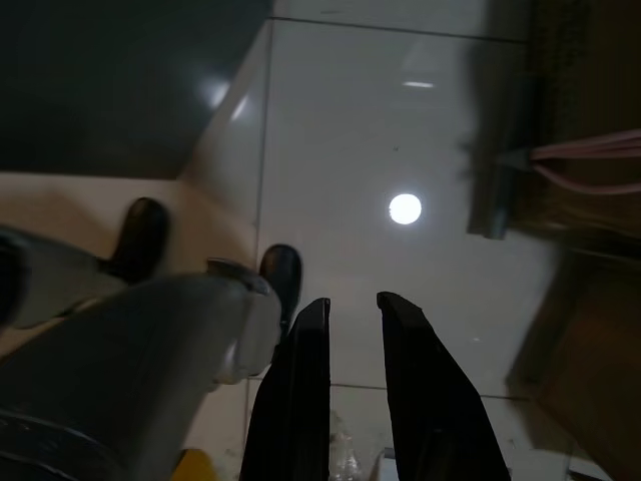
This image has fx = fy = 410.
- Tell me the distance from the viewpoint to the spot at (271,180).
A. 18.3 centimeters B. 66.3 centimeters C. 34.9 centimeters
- B
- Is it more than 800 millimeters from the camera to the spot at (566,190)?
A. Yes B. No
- B
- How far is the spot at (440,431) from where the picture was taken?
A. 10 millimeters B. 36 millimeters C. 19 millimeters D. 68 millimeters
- D
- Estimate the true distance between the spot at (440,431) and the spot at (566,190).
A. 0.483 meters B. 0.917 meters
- A
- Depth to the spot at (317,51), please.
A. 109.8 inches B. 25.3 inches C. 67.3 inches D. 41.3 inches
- B
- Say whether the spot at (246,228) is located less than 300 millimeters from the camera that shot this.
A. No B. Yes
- A
